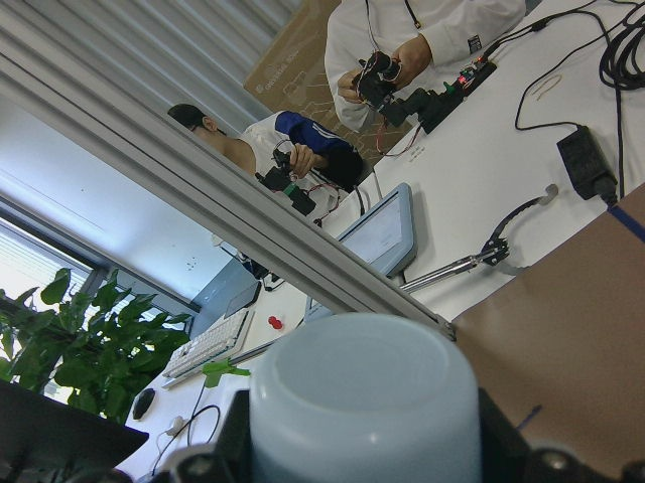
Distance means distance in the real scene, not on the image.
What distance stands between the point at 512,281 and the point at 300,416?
0.48 m

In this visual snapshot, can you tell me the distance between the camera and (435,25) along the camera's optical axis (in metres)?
1.22

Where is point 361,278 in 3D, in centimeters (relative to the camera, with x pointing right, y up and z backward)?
(3.5, -4.1, -48.7)

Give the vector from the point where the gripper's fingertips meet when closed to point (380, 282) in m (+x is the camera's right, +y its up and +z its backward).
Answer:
(0.046, 0.013, -0.341)

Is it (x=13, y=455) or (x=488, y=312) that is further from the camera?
(x=13, y=455)

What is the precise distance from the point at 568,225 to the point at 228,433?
1.956ft

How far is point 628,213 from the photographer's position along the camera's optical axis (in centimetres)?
46.2

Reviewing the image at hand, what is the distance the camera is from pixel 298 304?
1.07 m

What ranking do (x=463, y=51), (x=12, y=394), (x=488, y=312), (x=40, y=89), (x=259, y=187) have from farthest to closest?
(x=463, y=51)
(x=12, y=394)
(x=488, y=312)
(x=259, y=187)
(x=40, y=89)

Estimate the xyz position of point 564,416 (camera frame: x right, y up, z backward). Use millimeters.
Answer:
(205, -153, -401)

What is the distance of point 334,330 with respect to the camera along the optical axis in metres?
0.14

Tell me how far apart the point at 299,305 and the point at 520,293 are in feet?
2.04

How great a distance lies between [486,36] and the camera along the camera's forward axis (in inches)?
47.67

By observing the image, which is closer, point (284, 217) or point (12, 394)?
point (284, 217)

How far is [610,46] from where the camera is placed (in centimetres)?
72.1

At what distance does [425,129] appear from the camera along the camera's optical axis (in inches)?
41.87

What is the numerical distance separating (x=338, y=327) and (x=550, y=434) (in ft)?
1.17

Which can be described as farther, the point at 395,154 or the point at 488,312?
the point at 395,154

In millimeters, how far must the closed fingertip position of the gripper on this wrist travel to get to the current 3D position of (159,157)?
321

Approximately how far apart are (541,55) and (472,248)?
431mm

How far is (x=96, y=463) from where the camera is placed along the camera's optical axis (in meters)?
0.98

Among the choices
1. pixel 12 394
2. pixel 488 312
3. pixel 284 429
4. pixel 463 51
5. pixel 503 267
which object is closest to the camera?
pixel 284 429

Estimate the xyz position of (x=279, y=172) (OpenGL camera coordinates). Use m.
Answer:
(-0.126, 0.173, -1.214)

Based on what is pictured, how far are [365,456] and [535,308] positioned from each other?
0.44 m

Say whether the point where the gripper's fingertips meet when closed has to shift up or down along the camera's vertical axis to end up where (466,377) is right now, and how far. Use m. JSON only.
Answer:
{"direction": "up", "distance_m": 0.026}

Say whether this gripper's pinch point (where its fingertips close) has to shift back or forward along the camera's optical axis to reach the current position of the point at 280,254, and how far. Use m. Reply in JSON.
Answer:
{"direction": "forward", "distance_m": 0.304}

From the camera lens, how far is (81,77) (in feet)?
1.22
